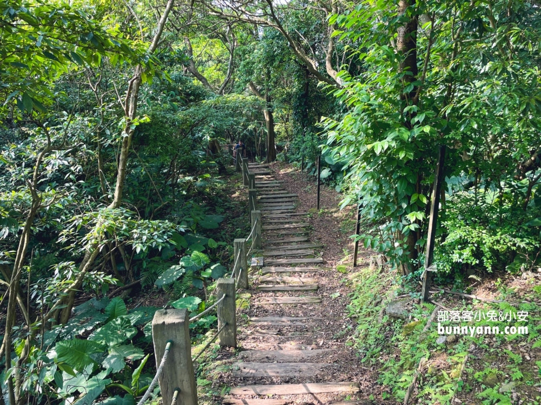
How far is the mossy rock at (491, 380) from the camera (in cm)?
261.1
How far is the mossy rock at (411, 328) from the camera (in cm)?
365.8
